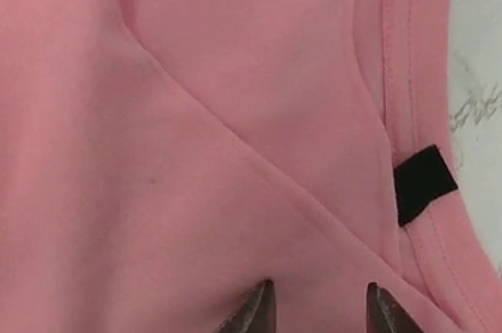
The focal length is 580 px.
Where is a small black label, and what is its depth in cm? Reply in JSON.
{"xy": [423, 185], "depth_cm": 16.6}
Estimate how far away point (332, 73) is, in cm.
15.4
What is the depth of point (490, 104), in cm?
18.4
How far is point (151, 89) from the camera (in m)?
0.136
